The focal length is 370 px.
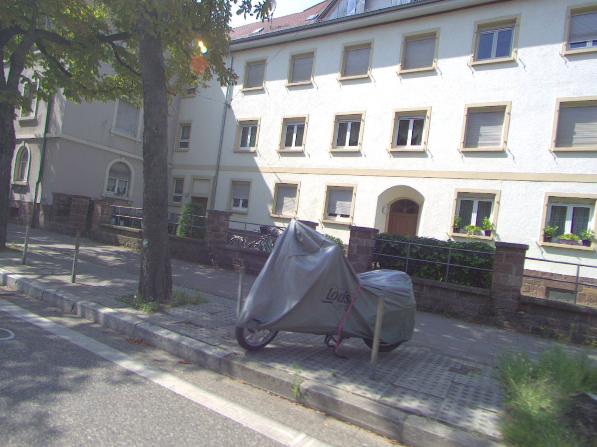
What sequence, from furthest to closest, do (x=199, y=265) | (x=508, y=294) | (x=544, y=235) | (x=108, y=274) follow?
(x=544, y=235)
(x=199, y=265)
(x=108, y=274)
(x=508, y=294)

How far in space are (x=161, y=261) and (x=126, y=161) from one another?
14883mm

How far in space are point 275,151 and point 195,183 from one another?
535 cm

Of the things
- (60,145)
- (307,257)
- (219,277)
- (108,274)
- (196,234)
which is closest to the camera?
(307,257)

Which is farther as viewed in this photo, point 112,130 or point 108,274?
point 112,130

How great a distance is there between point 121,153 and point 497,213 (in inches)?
667

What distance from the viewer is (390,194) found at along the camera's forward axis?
1484 centimetres

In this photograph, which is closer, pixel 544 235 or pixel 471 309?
pixel 471 309

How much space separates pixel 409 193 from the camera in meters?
14.6

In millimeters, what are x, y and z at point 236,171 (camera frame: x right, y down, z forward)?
(-3170, -2552, 18704)

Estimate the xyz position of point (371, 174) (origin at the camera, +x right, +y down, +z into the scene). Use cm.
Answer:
(295, -191, 1500)

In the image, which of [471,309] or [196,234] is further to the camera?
[196,234]

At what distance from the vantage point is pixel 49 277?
22.6 feet

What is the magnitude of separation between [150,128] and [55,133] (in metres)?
13.2

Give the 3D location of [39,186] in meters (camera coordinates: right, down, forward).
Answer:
(-11.66, -1.59, 16.62)

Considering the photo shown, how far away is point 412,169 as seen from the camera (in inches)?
558

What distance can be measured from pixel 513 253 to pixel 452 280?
1.39 metres

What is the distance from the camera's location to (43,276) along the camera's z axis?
6.96m

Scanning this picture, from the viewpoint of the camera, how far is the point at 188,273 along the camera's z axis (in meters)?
9.09

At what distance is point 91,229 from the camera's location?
1568 cm

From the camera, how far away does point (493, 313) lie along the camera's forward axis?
23.3 ft

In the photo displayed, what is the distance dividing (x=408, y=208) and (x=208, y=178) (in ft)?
34.2

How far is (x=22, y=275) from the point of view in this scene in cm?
681
